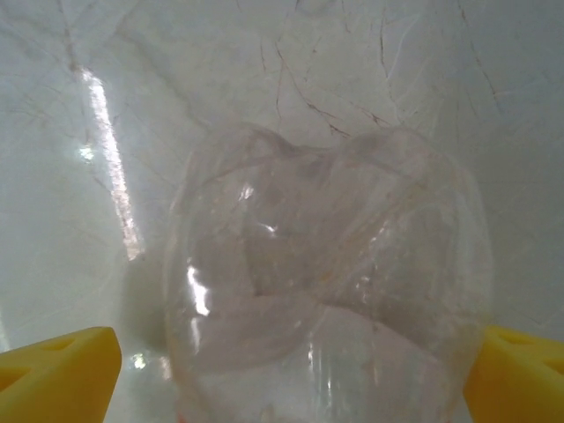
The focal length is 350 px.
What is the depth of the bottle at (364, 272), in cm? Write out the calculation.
True size ≈ 9.8 cm
Edge pixels: (163, 272), (492, 272)
Apparent size = 492 - 163 = 329 px
Distance = focal length × true size / apparent size = 350 × 9.8 / 329 = 10.4 cm
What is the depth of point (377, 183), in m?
0.096
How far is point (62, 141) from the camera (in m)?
0.103
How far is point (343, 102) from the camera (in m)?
0.097
